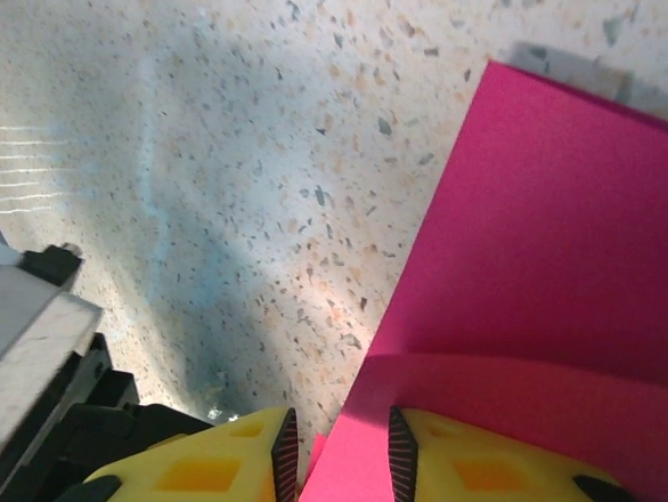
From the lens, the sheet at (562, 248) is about 3 in away.
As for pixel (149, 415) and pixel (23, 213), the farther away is pixel (23, 213).
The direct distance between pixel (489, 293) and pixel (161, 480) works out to 2 in.
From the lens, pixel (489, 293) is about 3 in away.
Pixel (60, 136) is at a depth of 11 in.
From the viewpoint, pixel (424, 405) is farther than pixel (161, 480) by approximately 1 in.
